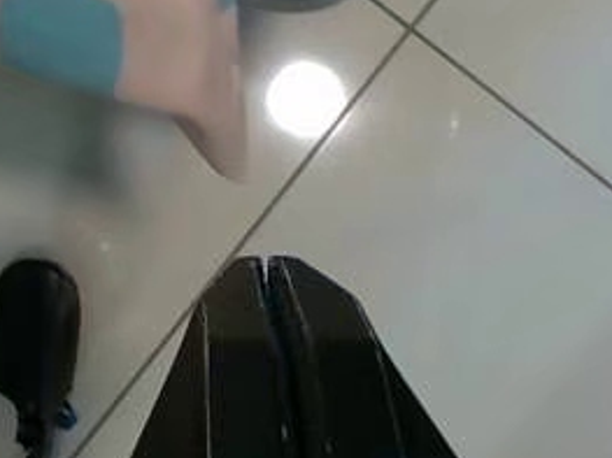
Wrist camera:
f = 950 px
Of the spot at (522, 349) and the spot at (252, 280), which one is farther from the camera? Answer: The spot at (522, 349)
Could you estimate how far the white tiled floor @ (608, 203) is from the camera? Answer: Approximately 72.5 cm
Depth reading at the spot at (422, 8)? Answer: Approximately 69.7 cm
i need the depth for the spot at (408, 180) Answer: Approximately 70.4 cm
